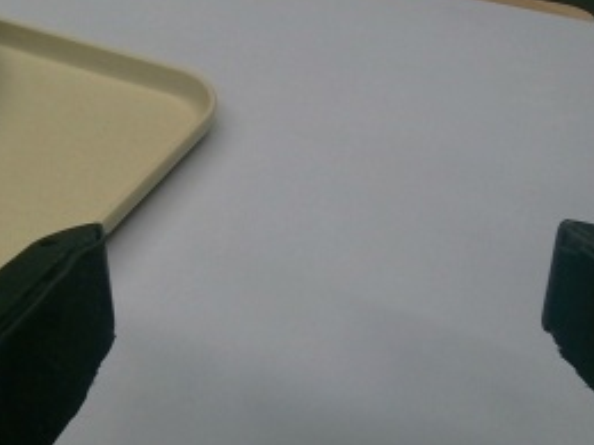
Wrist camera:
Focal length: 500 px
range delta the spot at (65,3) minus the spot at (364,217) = 113 mm.
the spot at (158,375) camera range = 156 mm.
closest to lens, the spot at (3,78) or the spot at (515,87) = The spot at (3,78).
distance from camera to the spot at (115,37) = 305 mm.
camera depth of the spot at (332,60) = 318 mm.
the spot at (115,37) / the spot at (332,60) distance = 138 mm.
